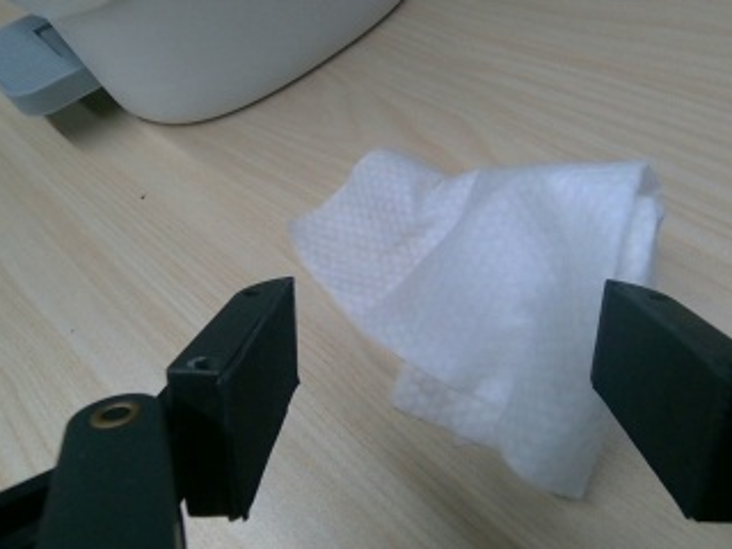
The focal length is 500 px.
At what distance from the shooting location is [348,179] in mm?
186

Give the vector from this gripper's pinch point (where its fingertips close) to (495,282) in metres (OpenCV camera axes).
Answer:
(0.020, -0.004, 0.026)

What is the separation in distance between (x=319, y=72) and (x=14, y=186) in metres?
0.14

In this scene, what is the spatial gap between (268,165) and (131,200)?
5.8 centimetres

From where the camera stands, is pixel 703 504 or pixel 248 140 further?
pixel 248 140

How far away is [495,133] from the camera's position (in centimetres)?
18.9

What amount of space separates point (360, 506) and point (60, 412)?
3.95 inches

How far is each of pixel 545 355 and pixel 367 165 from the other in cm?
9.6

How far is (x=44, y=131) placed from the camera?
244mm

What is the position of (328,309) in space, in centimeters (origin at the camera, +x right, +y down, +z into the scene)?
(-1.2, 1.1, 16.1)

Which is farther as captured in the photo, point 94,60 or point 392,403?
point 94,60

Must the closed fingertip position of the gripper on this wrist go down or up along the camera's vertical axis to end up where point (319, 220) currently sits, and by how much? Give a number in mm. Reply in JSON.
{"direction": "up", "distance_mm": 26}

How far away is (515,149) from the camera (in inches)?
7.19

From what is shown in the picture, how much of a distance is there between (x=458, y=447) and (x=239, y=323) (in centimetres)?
7.8

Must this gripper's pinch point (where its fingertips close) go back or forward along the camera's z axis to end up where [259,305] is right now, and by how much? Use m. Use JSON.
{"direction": "back", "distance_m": 0.025}

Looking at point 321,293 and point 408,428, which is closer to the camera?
point 408,428

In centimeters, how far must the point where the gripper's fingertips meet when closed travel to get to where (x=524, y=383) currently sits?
3.6

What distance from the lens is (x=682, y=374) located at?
68 millimetres

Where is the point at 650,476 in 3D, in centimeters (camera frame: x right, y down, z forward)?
(7.0, 5.0, 11.8)

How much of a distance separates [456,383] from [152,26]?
16.5cm

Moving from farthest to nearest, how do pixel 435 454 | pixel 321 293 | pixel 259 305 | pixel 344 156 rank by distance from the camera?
pixel 344 156 > pixel 321 293 > pixel 435 454 > pixel 259 305

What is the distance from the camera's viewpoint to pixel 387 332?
15.2cm

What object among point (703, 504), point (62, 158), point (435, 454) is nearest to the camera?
point (703, 504)

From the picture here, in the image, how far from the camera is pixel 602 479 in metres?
0.12

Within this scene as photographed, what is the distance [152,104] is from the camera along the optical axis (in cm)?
21.5

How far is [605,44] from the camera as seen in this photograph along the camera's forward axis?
205 mm

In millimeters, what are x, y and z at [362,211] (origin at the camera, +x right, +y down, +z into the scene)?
(-1, -22, 178)
